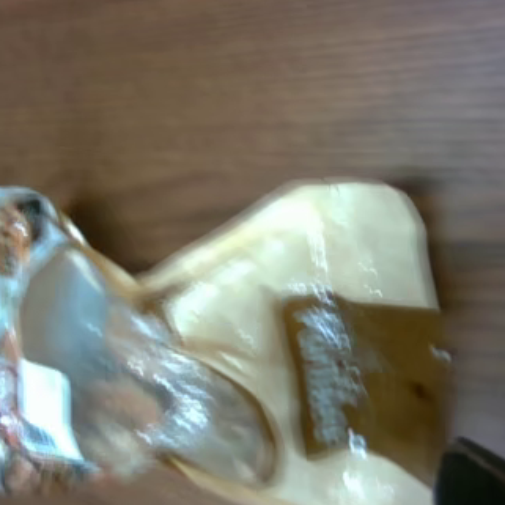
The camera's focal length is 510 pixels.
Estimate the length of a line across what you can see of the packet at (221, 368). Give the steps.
Actual size ≈ 18.3 cm
Opposite edges: (18, 367), (446, 371)
Apparent size = √((446 − 18)² + (371 − 367)²) = 428 px
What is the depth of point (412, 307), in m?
0.19
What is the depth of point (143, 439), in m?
0.22
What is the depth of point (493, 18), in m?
0.18
